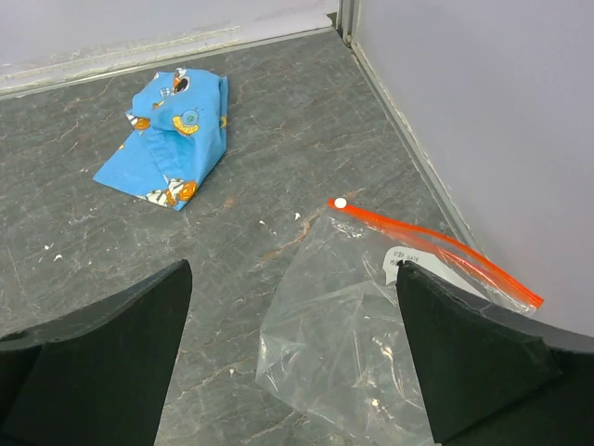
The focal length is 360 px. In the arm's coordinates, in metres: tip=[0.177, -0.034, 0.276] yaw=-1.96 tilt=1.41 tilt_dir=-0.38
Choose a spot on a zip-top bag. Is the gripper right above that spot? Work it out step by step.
Zip-top bag: at (339, 330)
Going straight down, the gripper lands at: (309, 366)
Gap right in the image ≈ 0.033 m
Gap up in the image ≈ 0.038 m
Image right, in the arm's axes = (cos(yaw), sin(yaw)) = (cos(-1.96), sin(-1.96)) = (-0.379, -0.925)
Image up, in the arm's axes = (-sin(yaw), cos(yaw)) = (0.925, -0.379)
Move = gap right · image right + gap up · image up = 0.033 · (-0.379, -0.925) + 0.038 · (0.925, -0.379) = (0.023, -0.045) m
Target = tip + move = (0.177, -0.034) + (0.023, -0.045) = (0.200, -0.079) m
Length of the move = √(0.023² + (-0.045)²) = 0.051 m
Lined up (within 0.02 m)? 0.051 ≥ 0.02, so no
